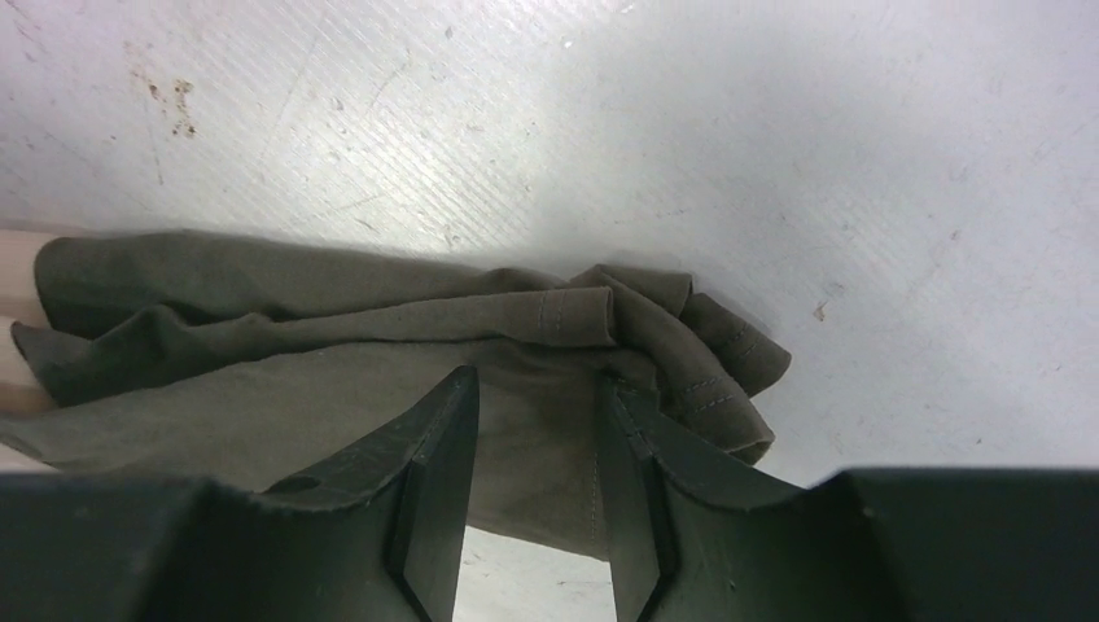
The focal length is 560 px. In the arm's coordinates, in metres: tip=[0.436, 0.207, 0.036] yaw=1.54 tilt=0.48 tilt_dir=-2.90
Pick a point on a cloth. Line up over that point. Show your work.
Cloth: at (235, 353)
Going straight down, the gripper lands at: (538, 362)
Offset right in the picture ≈ -0.091 m
Offset up in the picture ≈ -0.003 m
Picture right, in the arm's axes = (cos(yaw), sin(yaw)) = (cos(1.54), sin(1.54)) = (0.031, 1.000)
Picture up, in the arm's axes = (-sin(yaw), cos(yaw)) = (-1.000, 0.031)
Move = offset right × picture right + offset up × picture up = -0.091 × (0.031, 1.000) + (-0.003) × (-1.000, 0.031) = (0.000, -0.091) m
New position = tip + move = (0.436, 0.207) + (0.000, -0.091) = (0.436, 0.116) m
Distance to move = √(0.000² + (-0.091)²) = 0.091 m
Lined up to begin with (within 0.02 m)? 0.091 ≥ 0.02, so no
